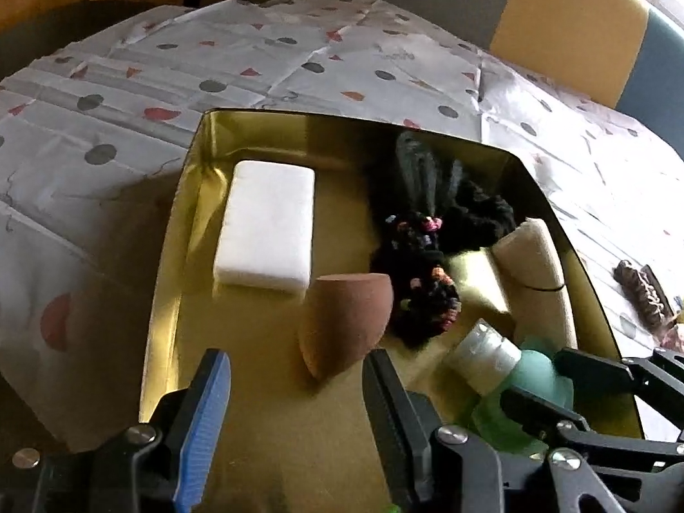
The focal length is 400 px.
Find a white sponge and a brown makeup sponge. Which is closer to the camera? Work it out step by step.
White sponge: pixel (268, 222), depth ≈ 25.4 cm
Brown makeup sponge: pixel (345, 318), depth ≈ 19.8 cm
Compare the depths: 19.8 < 25.4
Closer to the camera: brown makeup sponge
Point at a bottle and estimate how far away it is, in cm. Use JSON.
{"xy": [504, 370], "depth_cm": 19.4}
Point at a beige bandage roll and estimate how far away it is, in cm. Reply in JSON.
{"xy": [536, 280], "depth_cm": 22.7}
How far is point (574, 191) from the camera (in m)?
0.410
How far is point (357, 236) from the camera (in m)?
0.287
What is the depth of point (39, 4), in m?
0.579
